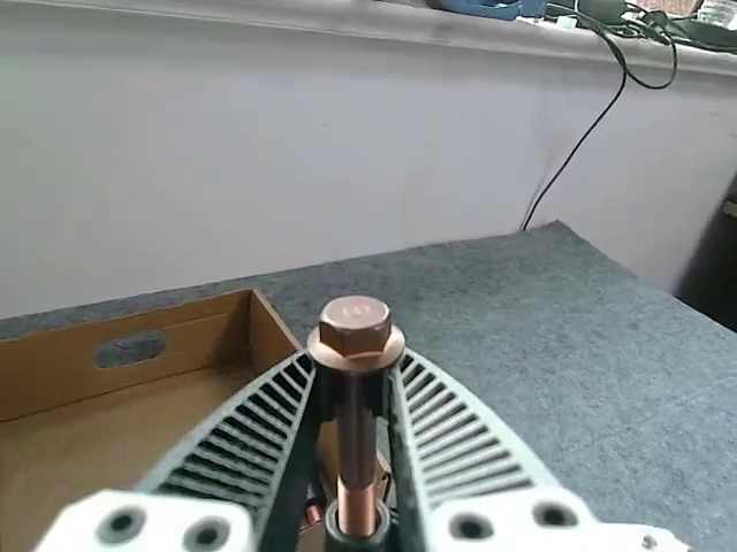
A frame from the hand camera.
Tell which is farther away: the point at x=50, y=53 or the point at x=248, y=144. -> The point at x=248, y=144.
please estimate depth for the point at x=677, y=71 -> 27.6 inches.
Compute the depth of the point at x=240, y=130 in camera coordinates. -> 17.5 inches.
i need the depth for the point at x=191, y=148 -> 17.0 inches.
